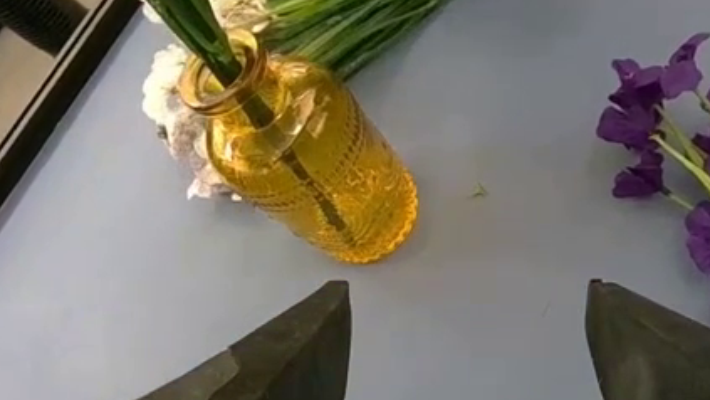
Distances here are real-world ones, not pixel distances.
Give me the direct distance from the point at (24, 15) to the point at (101, 310). -> 115.5 cm.
how far away is the point at (101, 310) from the camera in this shot -> 35.1 cm.
Along the viewing direction, how far away is the point at (454, 32)? -> 32.2 cm.
Pick the nearer of the point at (24, 15) and the point at (673, 279). -> The point at (673, 279).
Looking at this photo, would you say the point at (146, 308) is nearer to the camera than the point at (42, 47)? True or false? -> True.
